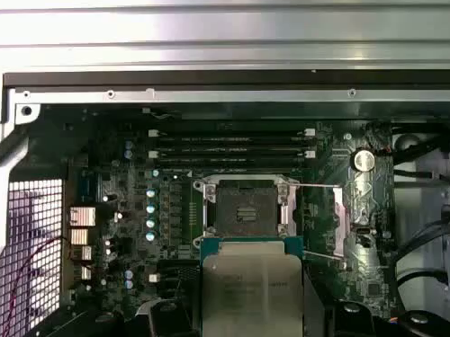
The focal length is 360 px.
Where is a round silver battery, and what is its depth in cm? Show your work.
Position in the image: (364, 158)
Edge pixels: (364, 149), (364, 172)
Size in pixels = 172 - 149 = 23 px
Physical size ~ 2.2 cm
Depth = focal length * physical size / size in pixels = 360 * 2.2 / 23 = 34.4 cm
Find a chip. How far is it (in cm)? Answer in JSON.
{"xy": [250, 294], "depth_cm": 15.3}
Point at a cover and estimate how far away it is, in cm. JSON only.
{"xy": [340, 223], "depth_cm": 29.4}
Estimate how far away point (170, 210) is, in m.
0.340
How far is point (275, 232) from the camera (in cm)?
34.0
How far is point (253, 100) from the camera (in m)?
0.203
